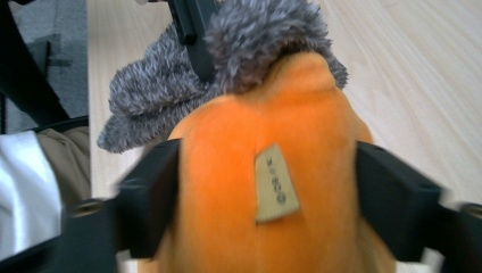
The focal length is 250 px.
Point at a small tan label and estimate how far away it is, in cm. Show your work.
Location: (275, 183)
Edges: (260, 152), (279, 218)
Size in pixels = sqrt((279 - 260)**2 + (218 - 152)**2) = 69 px
Real size ~ 2.0 cm
Depth = focal length * real size / size in pixels = 250 * 2.0 / 69 = 7.2 cm
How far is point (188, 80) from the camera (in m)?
0.104
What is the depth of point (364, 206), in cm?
8.1
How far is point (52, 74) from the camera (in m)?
1.124
